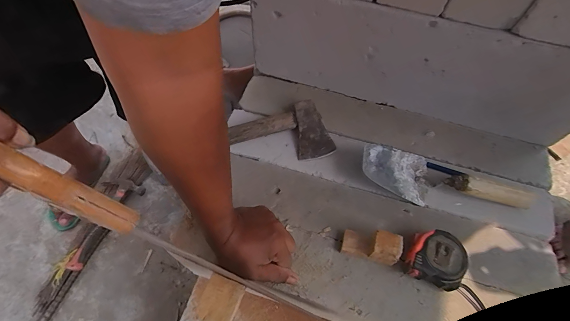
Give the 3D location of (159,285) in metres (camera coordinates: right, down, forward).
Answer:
(-0.342, 0.341, 0.844)

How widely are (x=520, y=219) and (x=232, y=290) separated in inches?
19.05

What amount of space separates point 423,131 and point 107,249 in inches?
34.94

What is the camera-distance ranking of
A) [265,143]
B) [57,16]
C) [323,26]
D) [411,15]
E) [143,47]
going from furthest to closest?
[265,143] > [323,26] > [411,15] > [57,16] > [143,47]

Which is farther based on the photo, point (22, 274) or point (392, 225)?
point (22, 274)

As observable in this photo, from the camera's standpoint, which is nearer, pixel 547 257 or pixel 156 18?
pixel 156 18

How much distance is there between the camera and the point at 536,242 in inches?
20.06

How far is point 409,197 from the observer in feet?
1.73

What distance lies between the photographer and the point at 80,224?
91.6 cm

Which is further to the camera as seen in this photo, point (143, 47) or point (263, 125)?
point (263, 125)

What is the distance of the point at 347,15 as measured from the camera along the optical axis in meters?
0.50

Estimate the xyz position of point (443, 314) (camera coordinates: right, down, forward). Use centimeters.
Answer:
(23.1, 22.5, 45.4)

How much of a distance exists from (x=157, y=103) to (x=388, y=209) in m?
0.41

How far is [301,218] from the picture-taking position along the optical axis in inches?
20.41

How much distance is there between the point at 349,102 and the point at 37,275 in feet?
3.07

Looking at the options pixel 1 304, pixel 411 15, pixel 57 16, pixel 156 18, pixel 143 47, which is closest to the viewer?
pixel 156 18

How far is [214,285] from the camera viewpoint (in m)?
0.43

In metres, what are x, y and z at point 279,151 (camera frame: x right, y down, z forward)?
(-0.010, -0.017, 0.581)

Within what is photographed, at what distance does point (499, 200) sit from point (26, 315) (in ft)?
3.62

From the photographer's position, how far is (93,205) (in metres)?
0.26

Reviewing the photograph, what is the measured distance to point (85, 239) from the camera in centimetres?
86.7

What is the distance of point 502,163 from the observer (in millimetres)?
586

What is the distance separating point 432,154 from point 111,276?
0.87 metres
